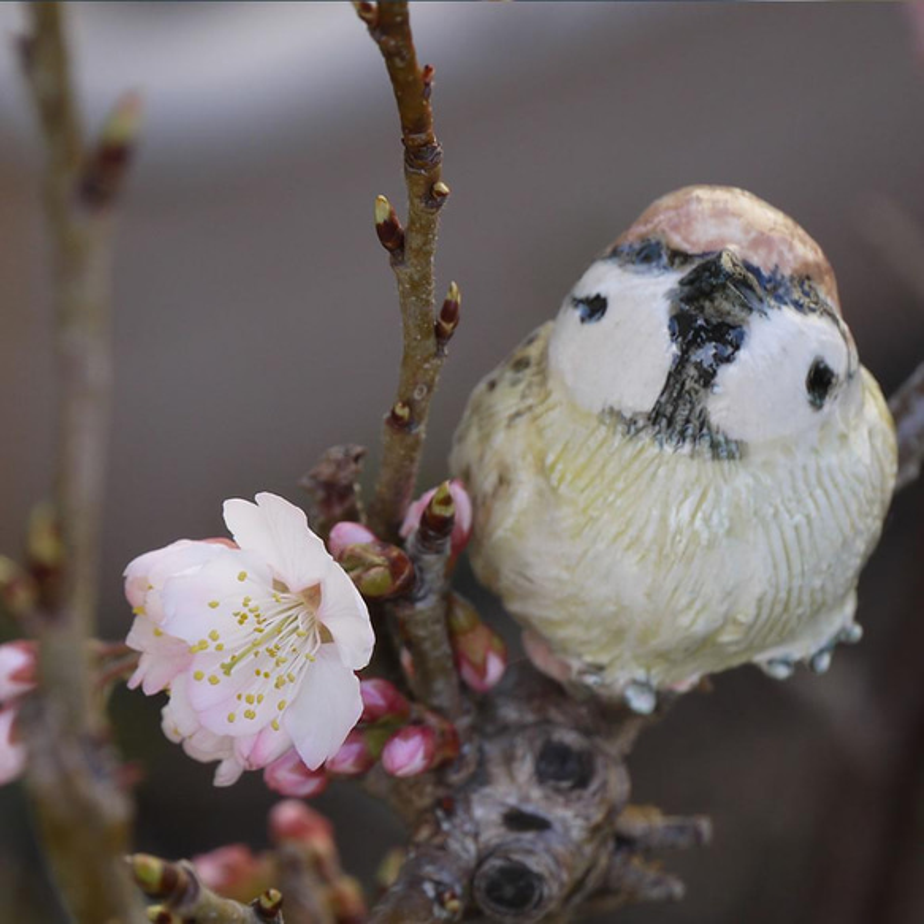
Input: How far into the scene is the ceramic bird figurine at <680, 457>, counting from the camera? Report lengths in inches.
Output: I'd say 7.3 in.
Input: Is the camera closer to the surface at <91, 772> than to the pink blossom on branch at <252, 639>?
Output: yes
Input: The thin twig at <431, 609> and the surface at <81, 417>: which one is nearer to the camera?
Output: The surface at <81, 417>.
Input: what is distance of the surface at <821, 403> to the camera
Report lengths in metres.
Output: Roughly 0.185 m.
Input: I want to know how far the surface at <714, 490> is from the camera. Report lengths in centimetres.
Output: Depth: 18.5 cm.
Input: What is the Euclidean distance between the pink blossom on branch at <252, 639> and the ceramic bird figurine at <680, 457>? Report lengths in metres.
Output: Approximately 0.047 m.
